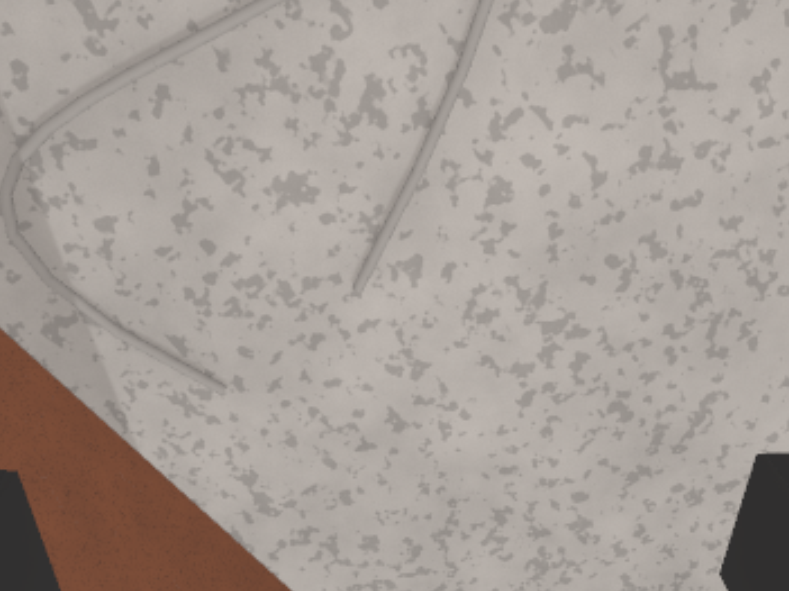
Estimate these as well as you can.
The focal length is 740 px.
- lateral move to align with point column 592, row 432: Right: 10.8 centimeters
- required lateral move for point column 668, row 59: Right
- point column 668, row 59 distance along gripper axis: 26.0 centimeters
